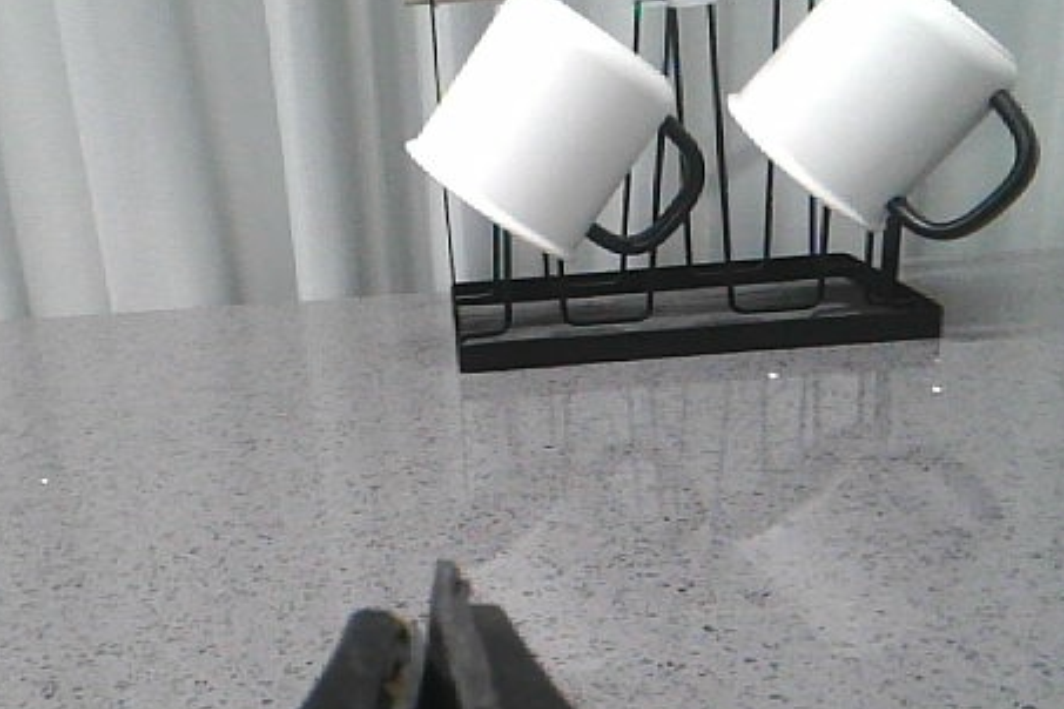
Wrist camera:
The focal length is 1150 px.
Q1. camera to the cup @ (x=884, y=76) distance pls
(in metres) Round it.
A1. 0.48 m.

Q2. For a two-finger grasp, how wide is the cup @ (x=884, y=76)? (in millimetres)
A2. 117 mm.

